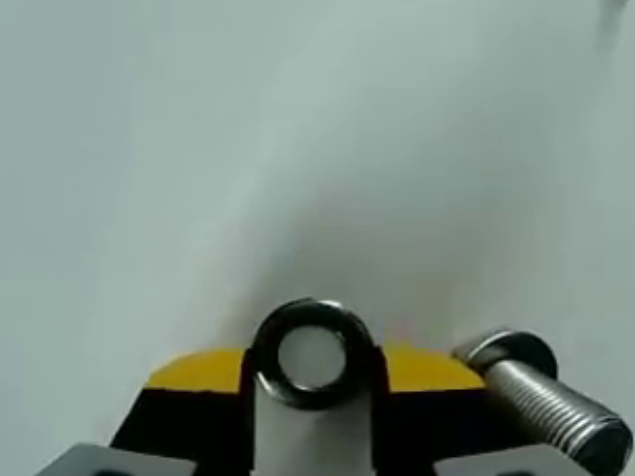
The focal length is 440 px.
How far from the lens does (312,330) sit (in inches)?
5.32

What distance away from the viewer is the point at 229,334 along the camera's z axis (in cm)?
13.5

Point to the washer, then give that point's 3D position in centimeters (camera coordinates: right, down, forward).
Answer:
[310, 353], at (-0.2, 3.7, 13.5)

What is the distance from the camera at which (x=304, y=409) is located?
13.3 cm

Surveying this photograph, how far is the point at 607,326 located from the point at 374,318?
89 mm

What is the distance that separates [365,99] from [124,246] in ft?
0.305

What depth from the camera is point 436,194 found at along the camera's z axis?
0.442ft

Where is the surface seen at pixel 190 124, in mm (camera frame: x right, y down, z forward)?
(-42, -36, 135)

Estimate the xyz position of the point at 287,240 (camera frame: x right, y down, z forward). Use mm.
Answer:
(-9, 1, 135)

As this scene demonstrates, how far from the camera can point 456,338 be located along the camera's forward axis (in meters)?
0.134

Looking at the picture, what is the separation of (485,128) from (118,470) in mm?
138

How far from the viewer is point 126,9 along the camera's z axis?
135 millimetres

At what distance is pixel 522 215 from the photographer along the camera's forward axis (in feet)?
0.442

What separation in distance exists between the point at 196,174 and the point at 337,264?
0.053m

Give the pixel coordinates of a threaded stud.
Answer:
(553, 406)

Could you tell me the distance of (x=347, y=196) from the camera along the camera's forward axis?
0.443ft
